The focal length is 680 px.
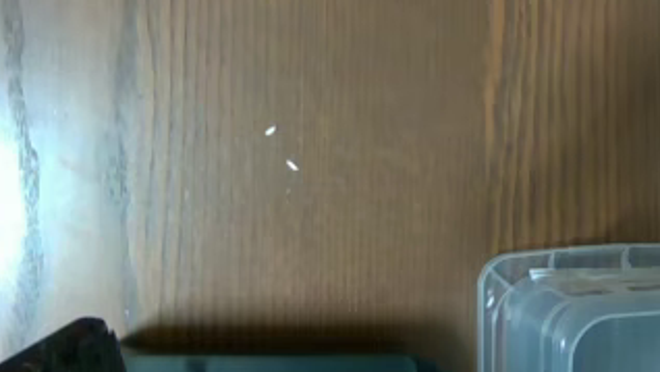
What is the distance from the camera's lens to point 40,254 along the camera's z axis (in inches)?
14.14

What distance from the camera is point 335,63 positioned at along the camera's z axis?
1.199 feet

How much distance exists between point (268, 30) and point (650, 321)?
27.8 cm

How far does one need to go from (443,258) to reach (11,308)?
22.1 cm

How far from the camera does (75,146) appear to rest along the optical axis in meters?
0.356

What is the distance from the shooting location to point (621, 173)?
0.386 meters

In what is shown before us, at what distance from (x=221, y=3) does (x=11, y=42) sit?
0.104m

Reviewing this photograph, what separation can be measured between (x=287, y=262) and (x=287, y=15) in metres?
0.132

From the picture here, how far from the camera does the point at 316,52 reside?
0.364 meters

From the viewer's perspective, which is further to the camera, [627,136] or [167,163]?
[627,136]

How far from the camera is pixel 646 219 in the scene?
0.390 m

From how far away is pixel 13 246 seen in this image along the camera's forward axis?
0.357m

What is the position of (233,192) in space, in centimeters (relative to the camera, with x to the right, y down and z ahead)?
(-5.0, 0.2, 36.6)

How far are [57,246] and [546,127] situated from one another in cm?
27.0

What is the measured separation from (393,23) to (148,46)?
0.130 meters

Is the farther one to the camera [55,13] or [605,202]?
[605,202]

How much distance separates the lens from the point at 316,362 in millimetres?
368

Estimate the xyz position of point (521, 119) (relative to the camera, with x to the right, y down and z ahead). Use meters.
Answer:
(0.111, -0.038, 0.378)

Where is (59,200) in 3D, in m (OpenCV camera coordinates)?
(-0.134, 0.006, 0.358)

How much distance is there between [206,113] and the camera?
0.361 m
